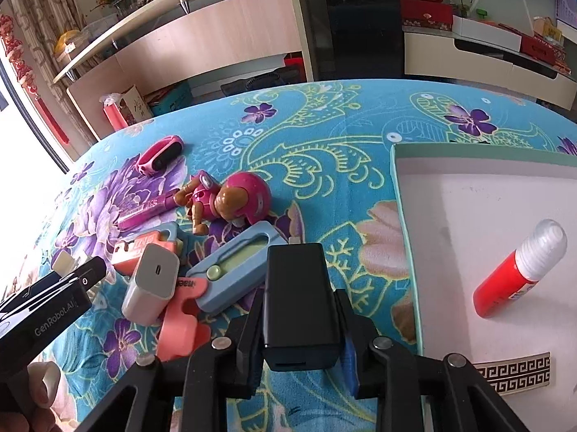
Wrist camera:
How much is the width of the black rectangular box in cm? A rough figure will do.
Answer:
3 cm
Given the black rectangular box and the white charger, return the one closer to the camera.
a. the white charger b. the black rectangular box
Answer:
b. the black rectangular box
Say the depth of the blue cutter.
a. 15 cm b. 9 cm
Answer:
a. 15 cm
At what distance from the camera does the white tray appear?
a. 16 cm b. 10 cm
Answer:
a. 16 cm
